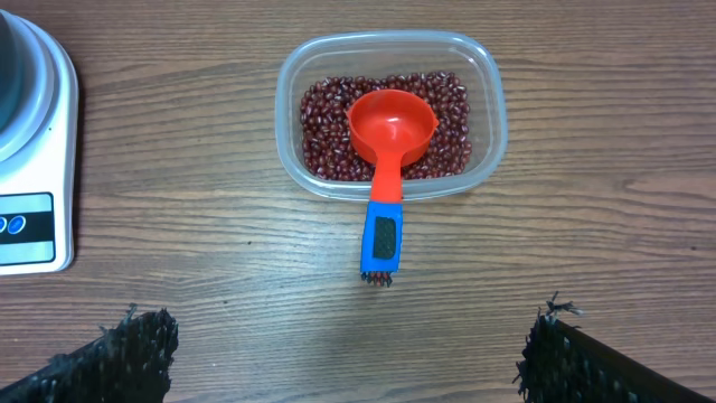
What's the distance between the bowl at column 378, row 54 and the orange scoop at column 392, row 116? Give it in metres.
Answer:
about 0.050 m
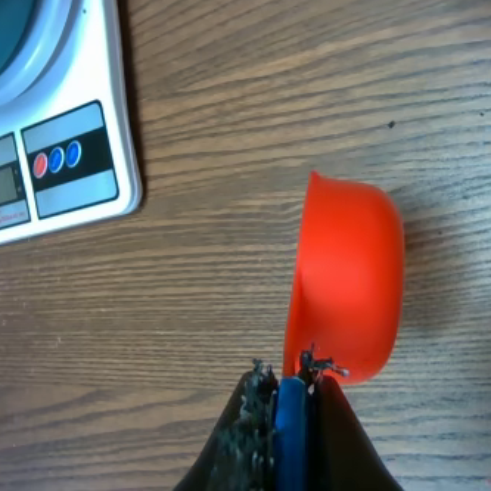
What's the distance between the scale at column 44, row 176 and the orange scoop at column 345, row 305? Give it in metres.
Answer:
about 0.233 m
